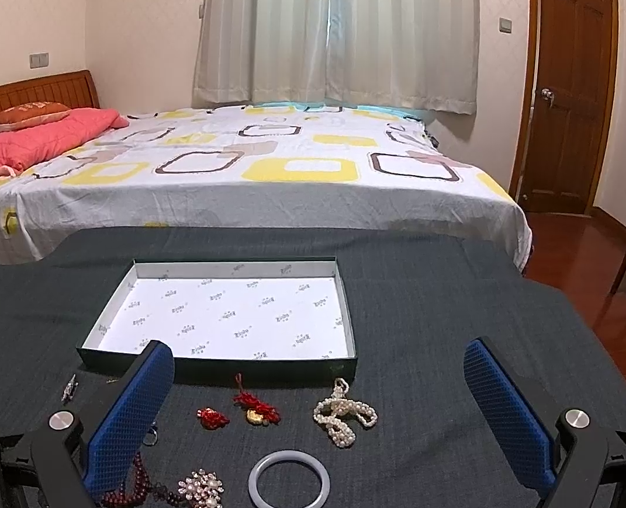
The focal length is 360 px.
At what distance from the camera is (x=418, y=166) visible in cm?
87.5

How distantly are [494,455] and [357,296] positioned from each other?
29.2 cm

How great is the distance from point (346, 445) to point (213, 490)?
0.13 metres

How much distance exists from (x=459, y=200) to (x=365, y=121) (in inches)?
39.64

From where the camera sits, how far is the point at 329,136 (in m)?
1.18

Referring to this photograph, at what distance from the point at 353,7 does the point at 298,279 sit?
174.2cm

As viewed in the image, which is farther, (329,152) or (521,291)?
(329,152)

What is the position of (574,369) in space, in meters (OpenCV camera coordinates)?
(0.333, 0.152, 0.352)

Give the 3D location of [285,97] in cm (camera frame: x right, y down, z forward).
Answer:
(-15.7, -88.1, 188.8)

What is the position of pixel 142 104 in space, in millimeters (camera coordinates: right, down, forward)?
(-1113, -963, 2002)

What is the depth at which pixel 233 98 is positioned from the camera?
1921 mm

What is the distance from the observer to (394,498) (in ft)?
0.81

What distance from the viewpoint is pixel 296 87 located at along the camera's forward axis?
185.9cm

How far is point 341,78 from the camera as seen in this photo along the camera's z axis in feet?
5.97

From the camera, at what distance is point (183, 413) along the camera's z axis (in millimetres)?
322

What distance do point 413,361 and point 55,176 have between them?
106.6cm

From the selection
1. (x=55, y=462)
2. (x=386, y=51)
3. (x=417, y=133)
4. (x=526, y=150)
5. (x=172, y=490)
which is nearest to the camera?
(x=55, y=462)

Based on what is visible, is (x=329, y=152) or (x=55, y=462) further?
(x=329, y=152)

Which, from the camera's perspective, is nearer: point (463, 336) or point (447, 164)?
point (463, 336)

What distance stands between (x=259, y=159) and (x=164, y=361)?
84.3cm

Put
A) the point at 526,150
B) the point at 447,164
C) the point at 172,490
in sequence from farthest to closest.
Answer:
the point at 526,150 > the point at 447,164 > the point at 172,490

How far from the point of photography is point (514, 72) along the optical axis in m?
1.74

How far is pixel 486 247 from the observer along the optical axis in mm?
667
